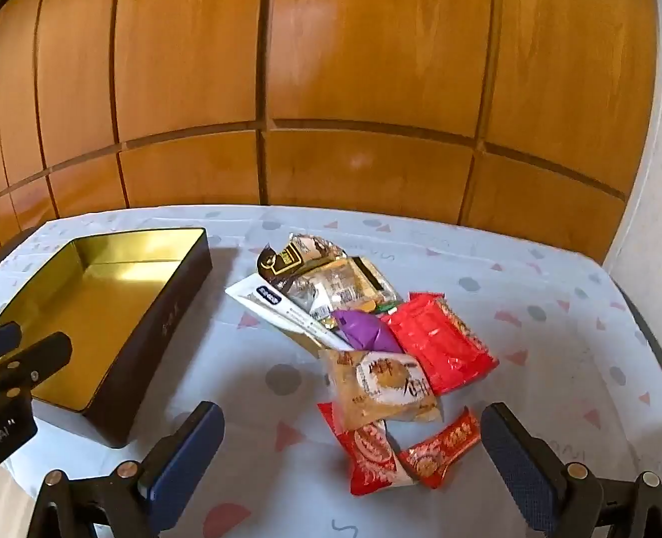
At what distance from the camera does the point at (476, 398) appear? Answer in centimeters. 23.6 cm
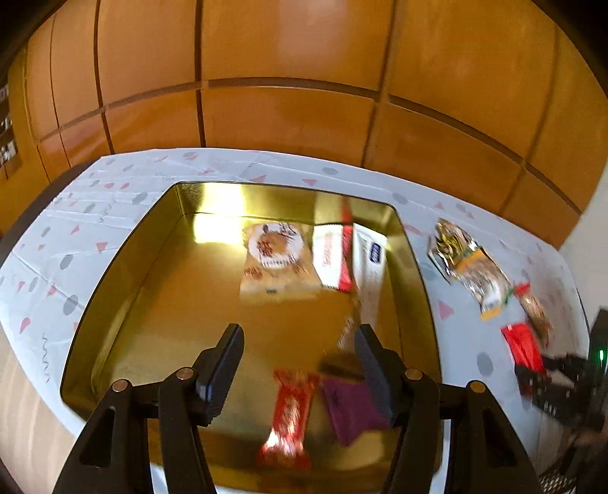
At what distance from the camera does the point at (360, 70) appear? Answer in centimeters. 30.6 cm
